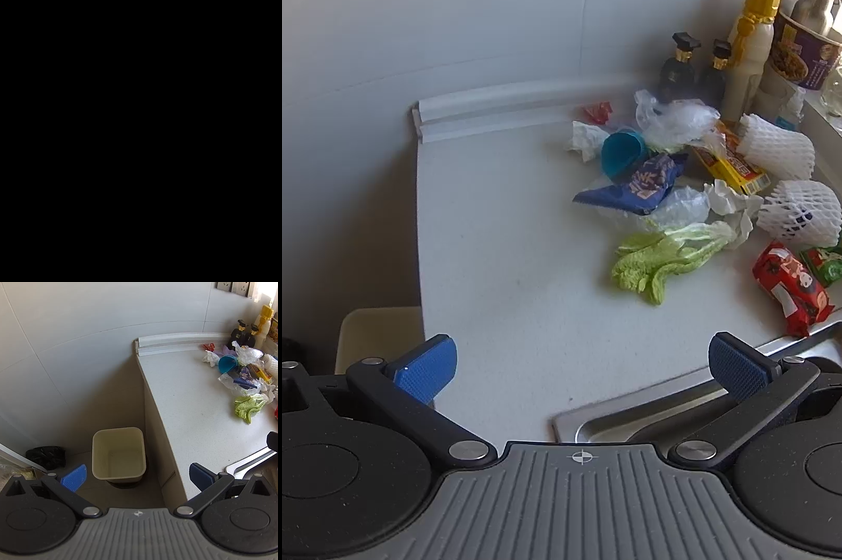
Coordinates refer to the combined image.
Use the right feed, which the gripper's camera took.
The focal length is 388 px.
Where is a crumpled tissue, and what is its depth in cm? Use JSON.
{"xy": [585, 139], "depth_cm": 50.9}
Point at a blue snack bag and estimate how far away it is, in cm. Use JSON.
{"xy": [635, 191], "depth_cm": 36.1}
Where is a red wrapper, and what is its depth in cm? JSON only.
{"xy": [790, 288], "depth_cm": 38.1}
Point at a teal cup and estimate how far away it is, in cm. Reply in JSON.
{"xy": [622, 152], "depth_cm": 48.9}
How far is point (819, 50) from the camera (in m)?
0.47
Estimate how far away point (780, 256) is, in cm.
39.4
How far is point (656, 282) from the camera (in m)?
0.40
